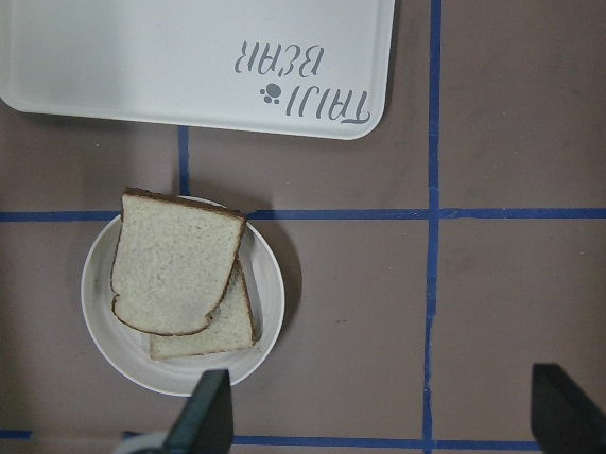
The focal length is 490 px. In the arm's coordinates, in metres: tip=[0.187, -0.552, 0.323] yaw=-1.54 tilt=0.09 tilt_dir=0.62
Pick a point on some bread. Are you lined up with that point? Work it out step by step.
Bread: pixel (177, 244)
Spot straight below the gripper: (371, 245)
Error right in the picture ≈ -0.173 m
Error up in the picture ≈ 0.009 m
Picture right, in the arm's axes = (cos(yaw), sin(yaw)) = (cos(-1.54), sin(-1.54)) = (0.031, -1.000)
Picture up, in the arm's axes = (-sin(yaw), cos(yaw)) = (1.000, 0.031)
Move = error right × picture right + error up × picture up = -0.173 × (0.031, -1.000) + 0.009 × (1.000, 0.031) = (0.004, 0.173) m
Goal = tip + move = (0.187, -0.552) + (0.004, 0.173) = (0.191, -0.379) m
Distance to move = √(0.004² + 0.173²) = 0.173 m
Lined up (within 0.02 m)? 0.173 ≥ 0.02, so no
